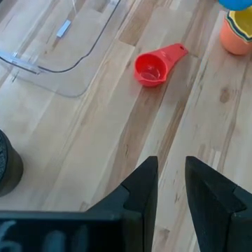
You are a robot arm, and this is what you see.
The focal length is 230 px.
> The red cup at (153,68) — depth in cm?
42.8
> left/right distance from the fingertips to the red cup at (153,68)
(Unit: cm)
left 1.1
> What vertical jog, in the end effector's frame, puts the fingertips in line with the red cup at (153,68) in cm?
up 1.5
